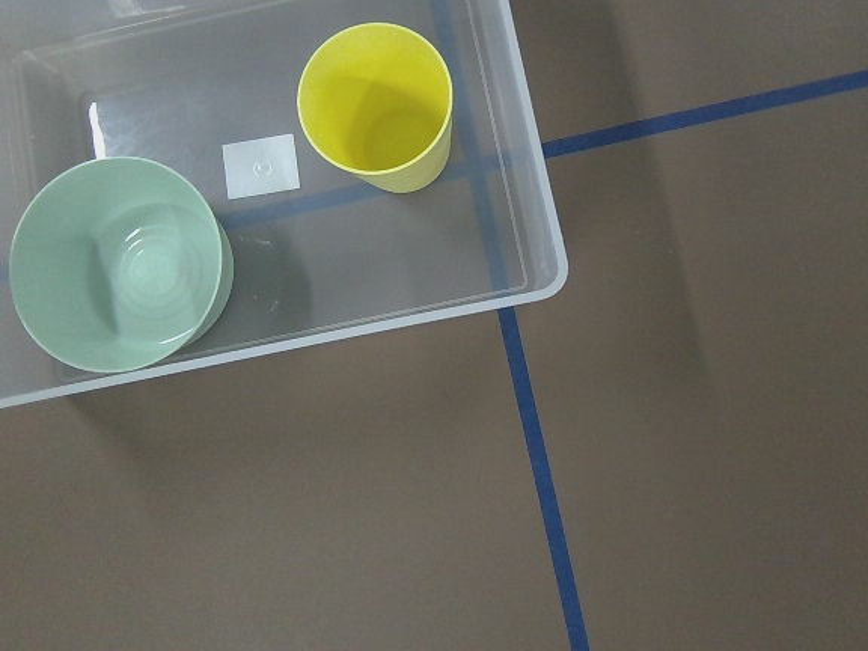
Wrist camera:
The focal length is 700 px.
1. the depth at the pale green bowl seen at 122,265 (centimeters)? Just the number.
42.2
2. Judging from the image, how far is the box seen at 155,44 from the small white label seen at 259,165 (centimeters)? Just the number.
10.4
3. For a two-finger grasp, how wide is the small white label seen at 259,165 (centimeters)? Just the number.
4.4
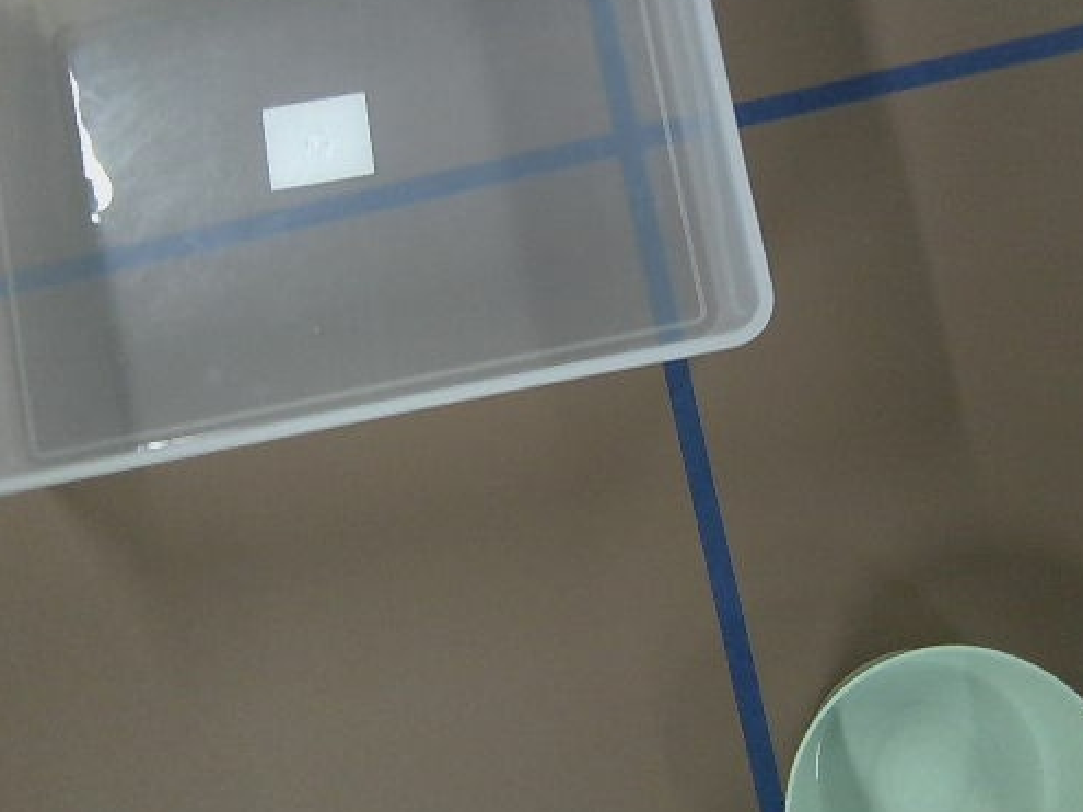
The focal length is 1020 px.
4. the depth at the small white label seen at 318,141 (centimeters)? Just the number.
42.7
5. Judging from the image, how far is the pale green bowl seen at 946,743 from the small white label seen at 318,141 (centimeters)? Just the number.
34.6
